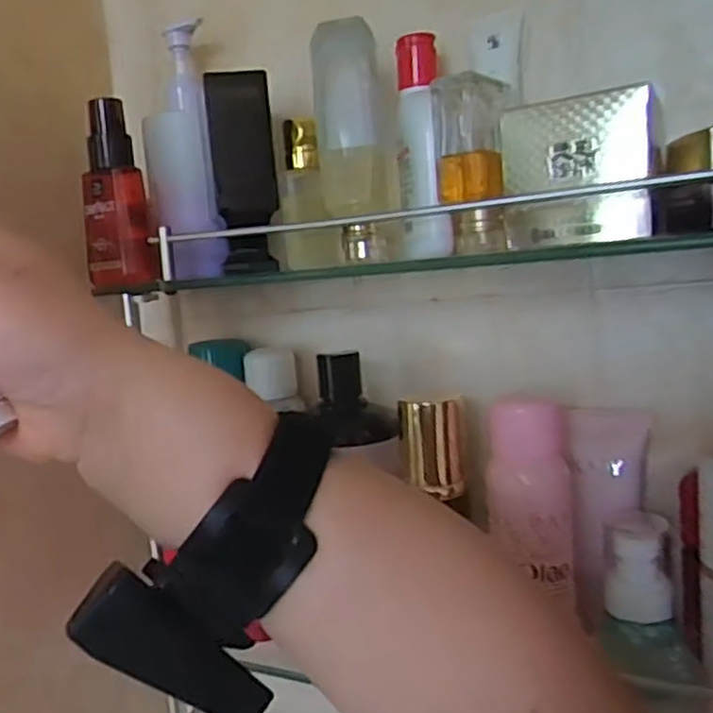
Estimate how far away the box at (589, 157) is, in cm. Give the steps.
Edge pixels: (578, 94), (577, 244)
True size ≈ 7.8 cm
Size in the image = √((578 − 577)² + (244 − 94)²) = 150 px
Focal length ≈ 740 px
Distance = focal length × true size / size in the image = 740 × 7.8 / 150 = 38.5 cm
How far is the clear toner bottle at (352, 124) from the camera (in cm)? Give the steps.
Edge pixels: (338, 18), (363, 263)
True size ≈ 13.6 cm
Size in the image = √((363 − 338)² + (263 − 18)²) = 246 px
Distance = focal length × true size / size in the image = 740 × 13.6 / 246 = 40.9 cm
